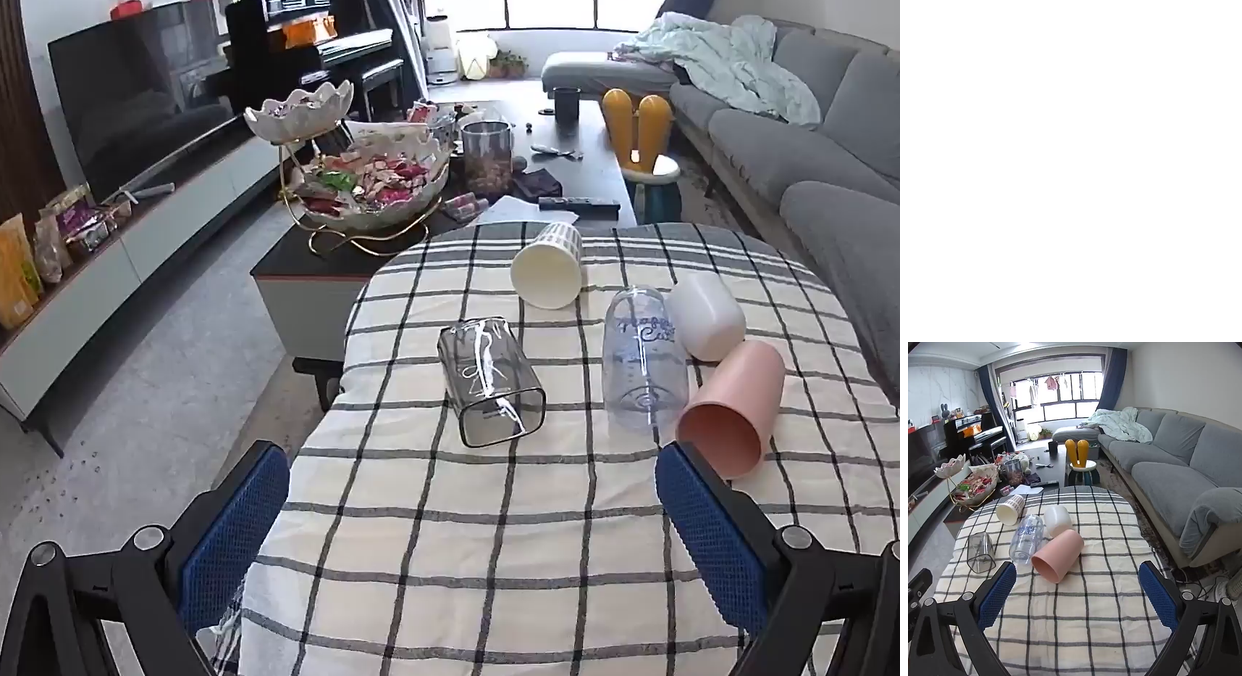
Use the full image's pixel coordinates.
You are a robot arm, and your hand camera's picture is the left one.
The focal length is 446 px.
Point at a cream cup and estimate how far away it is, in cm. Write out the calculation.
Pixel: (546, 265)
Opposite edges: (510, 267), (580, 265)
Apparent size = sqrt((580 - 510)^2 + (267 - 265)^2) = 70 px
Actual size ≈ 7.2 cm
Depth = focal length * actual size / apparent size = 446 * 7.2 / 70 = 45.9 cm
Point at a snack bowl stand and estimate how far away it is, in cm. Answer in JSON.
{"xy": [369, 182], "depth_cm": 77.4}
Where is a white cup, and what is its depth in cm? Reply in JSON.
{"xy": [704, 316], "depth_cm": 37.1}
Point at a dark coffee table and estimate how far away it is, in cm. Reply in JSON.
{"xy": [578, 172], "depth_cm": 99.2}
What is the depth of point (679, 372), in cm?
31.8
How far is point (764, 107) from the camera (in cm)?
147.2
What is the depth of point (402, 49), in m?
2.924
